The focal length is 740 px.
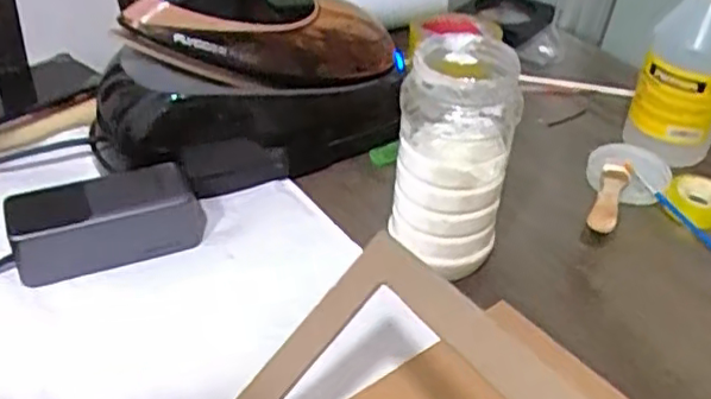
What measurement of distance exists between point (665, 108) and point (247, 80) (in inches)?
14.12

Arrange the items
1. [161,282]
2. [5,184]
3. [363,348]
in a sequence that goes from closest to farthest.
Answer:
[363,348]
[161,282]
[5,184]

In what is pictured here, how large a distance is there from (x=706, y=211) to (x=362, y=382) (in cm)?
33.8

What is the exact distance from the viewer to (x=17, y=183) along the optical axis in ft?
2.024

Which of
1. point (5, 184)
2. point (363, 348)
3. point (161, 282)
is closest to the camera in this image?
point (363, 348)

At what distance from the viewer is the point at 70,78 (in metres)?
0.701

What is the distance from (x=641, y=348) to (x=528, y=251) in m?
0.108

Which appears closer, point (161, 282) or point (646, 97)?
point (161, 282)

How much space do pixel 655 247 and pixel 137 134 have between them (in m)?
0.428

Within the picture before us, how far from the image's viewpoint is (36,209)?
1.760 ft

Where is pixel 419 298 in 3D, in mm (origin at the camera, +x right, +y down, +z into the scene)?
(30, 47, 347)

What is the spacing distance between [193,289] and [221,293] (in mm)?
22

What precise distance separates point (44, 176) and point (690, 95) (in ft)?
1.814

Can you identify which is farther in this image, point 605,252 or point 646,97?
point 646,97

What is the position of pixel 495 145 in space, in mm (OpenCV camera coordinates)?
(91, -35, 477)

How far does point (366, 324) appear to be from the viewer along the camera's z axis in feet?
1.651

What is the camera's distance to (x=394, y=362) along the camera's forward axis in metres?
0.481

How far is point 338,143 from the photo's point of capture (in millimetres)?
643

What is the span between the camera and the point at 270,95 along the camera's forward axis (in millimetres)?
605

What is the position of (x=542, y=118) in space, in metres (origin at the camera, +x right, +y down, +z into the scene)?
(0.179, -0.078, 0.704)

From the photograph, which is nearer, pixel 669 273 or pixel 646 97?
pixel 669 273

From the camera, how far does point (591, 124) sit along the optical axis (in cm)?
72.9

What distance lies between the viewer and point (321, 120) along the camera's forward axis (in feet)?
2.083
